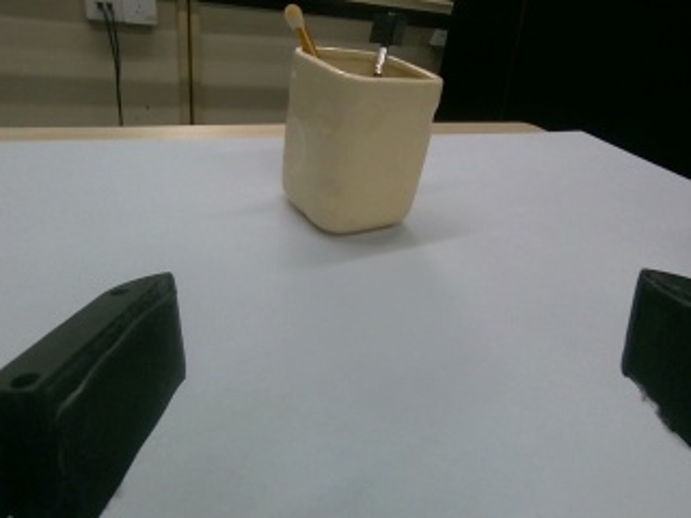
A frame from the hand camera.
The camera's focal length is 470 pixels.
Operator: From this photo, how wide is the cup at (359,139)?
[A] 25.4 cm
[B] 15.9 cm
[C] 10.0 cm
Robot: C
